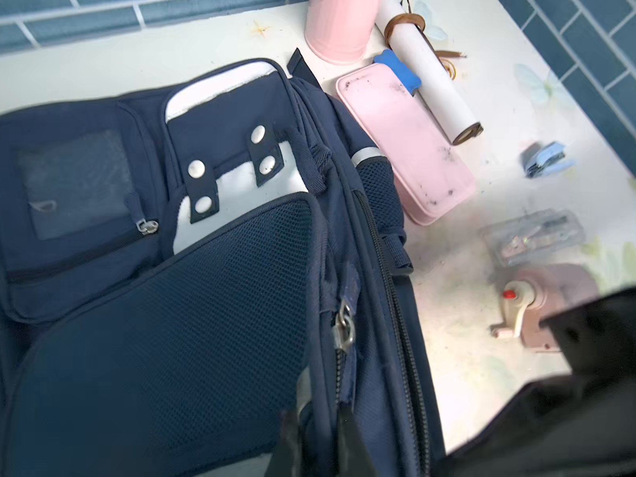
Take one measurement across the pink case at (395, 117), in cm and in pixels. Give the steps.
True size ≈ 20.3 cm
Edge pixels: (366, 67), (449, 210)
Apparent size = √((449 − 366)² + (210 − 67)²) = 165 px
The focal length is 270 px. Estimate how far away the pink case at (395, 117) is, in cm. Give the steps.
Depth = focal length × true size ÷ apparent size = 270 × 20.3 ÷ 165 = 33.2 cm
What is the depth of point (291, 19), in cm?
39.0
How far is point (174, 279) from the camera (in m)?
0.166
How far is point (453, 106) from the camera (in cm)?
35.0
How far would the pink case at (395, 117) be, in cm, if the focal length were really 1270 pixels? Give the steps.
Depth = focal length × true size ÷ apparent size = 1270 × 20.3 ÷ 165 = 156.2 cm
